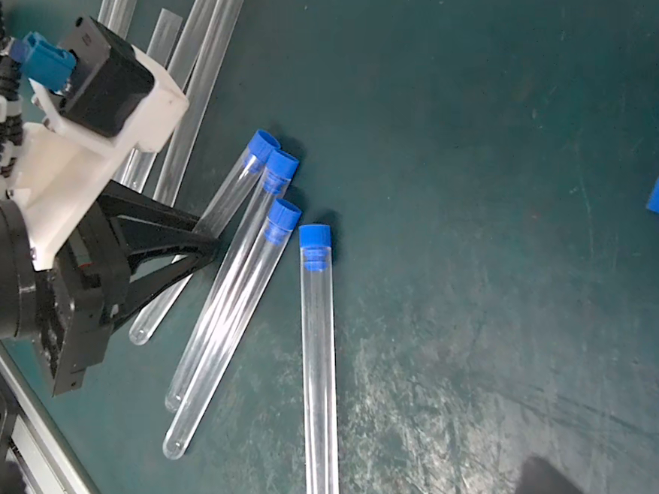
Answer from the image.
1. What's the camera's distance to pixel 167,332? No need to be exact. Don't use digits.
thirty-two centimetres
2. What's the camera depth reading for pixel 127,244? No need to be exact. Don't use digits.
twenty-four centimetres
3. Guess how far pixel 216,224 is from the lens. No need to be exact. Don't use digits.
thirty centimetres
4. Out of pixel 149,402 and pixel 320,326, which one is the farther away?
pixel 149,402
5. Pixel 548,329 is how far from the camera? No need to be exact. Don't use digits.
twenty centimetres
